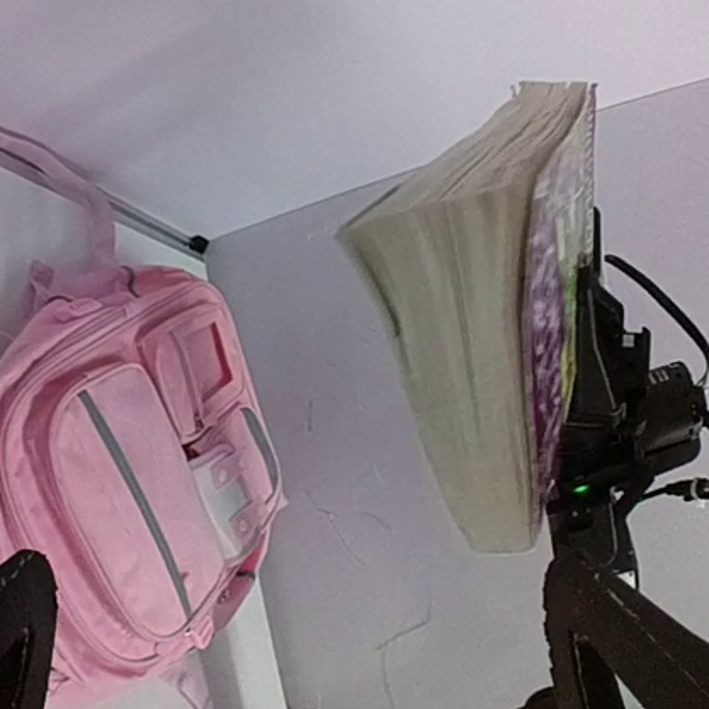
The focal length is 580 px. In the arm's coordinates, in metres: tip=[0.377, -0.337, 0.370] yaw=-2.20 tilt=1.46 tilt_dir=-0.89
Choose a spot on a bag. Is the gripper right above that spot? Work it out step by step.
Bag: pixel (107, 451)
Where the gripper would land: left of the image
Error right in the image ≈ 0.174 m
Error up in the image ≈ 0.187 m
Image right, in the arm's axes = (cos(yaw), sin(yaw)) = (cos(-2.20), sin(-2.20)) = (-0.589, -0.808)
Image up, in the arm's axes = (-sin(yaw), cos(yaw)) = (0.808, -0.589)
Move = error right × image right + error up × image up = 0.174 × (-0.589, -0.808) + 0.187 × (0.808, -0.589) = (0.049, -0.251) m
Goal = tip + move = (0.377, -0.337) + (0.049, -0.251) = (0.426, -0.588) m
Distance to move = √(0.049² + (-0.251)²) = 0.256 m
Lined up (within 0.02 m)? 0.256 ≥ 0.02, so no
